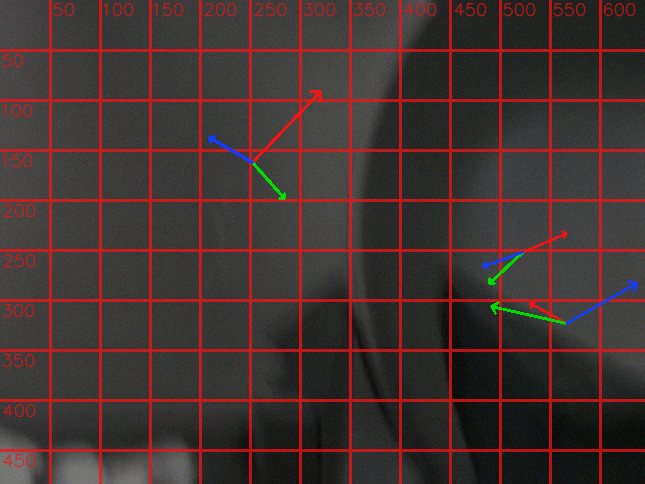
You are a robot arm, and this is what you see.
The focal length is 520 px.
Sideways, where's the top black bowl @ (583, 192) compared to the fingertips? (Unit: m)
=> 0.060 m right
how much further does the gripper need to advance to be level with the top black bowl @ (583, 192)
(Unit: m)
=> 0.049 m
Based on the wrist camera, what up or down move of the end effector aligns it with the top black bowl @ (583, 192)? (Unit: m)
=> 0.006 m up
